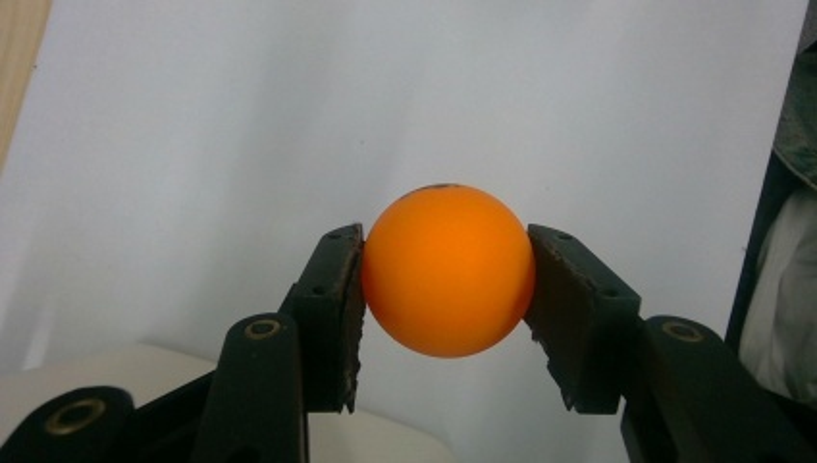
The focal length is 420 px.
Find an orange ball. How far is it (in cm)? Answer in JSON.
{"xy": [449, 267], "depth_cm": 7.7}
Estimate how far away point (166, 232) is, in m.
0.29
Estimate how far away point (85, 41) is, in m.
0.31
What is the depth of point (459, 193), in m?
0.09
